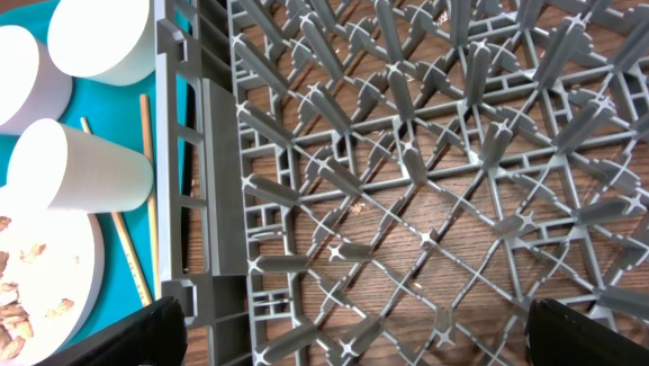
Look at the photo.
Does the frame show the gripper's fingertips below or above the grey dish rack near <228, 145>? The gripper's fingertips appear below the grey dish rack near <228, 145> in the frame.
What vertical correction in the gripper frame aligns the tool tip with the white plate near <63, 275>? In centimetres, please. The up/down move of the end effector in its own frame that lines it up with the white plate near <63, 275> is 15.5 cm down.
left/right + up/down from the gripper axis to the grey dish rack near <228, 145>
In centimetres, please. The gripper should go 11.0 cm to the left and 2.7 cm down.
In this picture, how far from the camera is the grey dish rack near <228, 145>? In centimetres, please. Roughly 30.9 cm.
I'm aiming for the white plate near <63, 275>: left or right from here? Left, no doubt.
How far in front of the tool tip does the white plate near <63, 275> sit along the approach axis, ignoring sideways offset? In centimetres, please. Approx. 20.9 cm.
